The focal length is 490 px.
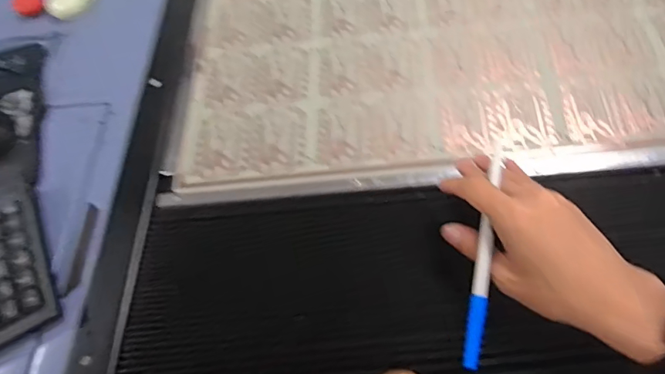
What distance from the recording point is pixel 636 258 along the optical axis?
0.44m

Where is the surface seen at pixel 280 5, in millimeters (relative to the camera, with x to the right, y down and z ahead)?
(-57, -212, 581)

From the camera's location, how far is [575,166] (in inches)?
16.53

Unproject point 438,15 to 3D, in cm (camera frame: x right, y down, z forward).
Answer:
(12.1, -19.3, 53.1)

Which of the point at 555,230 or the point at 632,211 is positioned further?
the point at 632,211

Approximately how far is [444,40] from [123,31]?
37.5 centimetres

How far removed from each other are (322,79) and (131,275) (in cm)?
25.3

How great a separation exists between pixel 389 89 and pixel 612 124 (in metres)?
0.22

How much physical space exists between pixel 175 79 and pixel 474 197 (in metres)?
0.37

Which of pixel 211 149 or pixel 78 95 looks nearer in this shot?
pixel 211 149

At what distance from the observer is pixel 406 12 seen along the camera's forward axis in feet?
1.78

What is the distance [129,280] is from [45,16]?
0.42m

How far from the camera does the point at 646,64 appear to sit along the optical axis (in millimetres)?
447

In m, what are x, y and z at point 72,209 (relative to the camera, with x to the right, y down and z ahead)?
(-0.233, 0.018, 0.508)

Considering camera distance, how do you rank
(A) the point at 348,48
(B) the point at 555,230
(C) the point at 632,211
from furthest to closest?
(A) the point at 348,48 → (C) the point at 632,211 → (B) the point at 555,230

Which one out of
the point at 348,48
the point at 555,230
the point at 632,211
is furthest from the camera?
the point at 348,48

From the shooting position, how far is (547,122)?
44.6 cm

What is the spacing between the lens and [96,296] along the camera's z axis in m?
0.47

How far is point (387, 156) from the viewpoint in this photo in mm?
470

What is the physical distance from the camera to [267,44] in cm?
56.0

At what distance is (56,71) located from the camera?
0.60m

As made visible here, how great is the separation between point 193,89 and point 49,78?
0.535ft

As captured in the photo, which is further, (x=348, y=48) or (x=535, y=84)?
(x=348, y=48)
